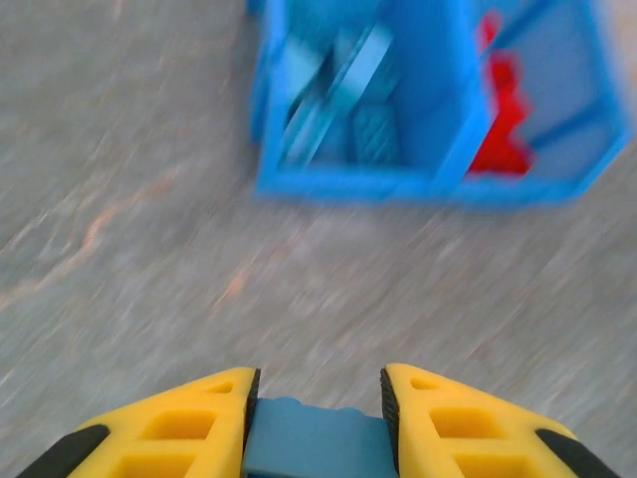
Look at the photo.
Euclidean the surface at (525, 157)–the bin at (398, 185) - 18.1 centimeters.
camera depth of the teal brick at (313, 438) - 7.5 centimeters.
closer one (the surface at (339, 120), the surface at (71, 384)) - The surface at (71, 384).
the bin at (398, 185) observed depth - 31.5 centimeters.
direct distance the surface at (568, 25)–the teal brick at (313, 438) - 46.1 centimeters.
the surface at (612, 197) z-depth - 46.5 centimeters.
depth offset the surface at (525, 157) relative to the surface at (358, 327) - 6.8 centimeters.
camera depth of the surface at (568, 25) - 37.6 centimeters.
